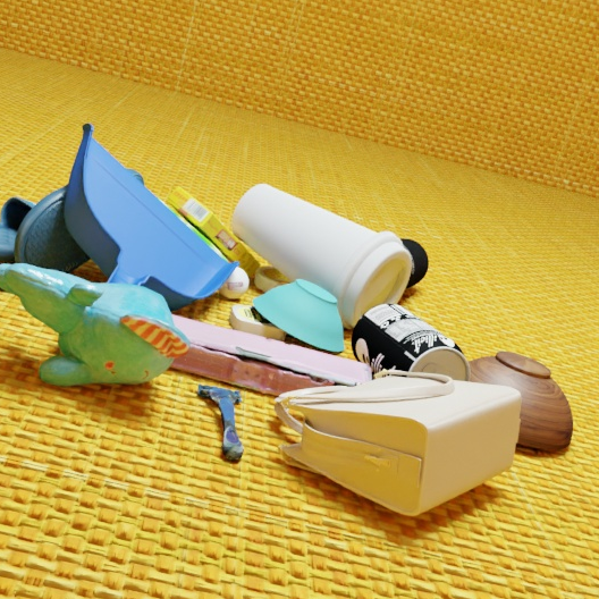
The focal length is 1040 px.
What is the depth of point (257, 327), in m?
1.200
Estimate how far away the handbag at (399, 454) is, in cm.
92.7
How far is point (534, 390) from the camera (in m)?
1.070
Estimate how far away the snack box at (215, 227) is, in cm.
136.5
